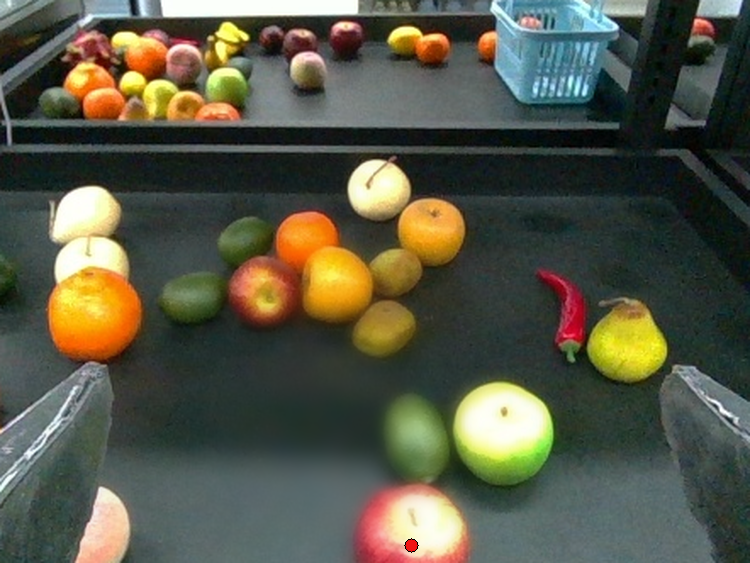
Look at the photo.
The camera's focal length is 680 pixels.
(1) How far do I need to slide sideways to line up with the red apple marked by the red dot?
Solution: Right 5.2 cm.
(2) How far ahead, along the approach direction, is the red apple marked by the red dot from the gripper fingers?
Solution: 22.5 cm.
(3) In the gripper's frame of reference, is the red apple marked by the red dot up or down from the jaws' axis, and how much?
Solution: Down 35.3 cm.
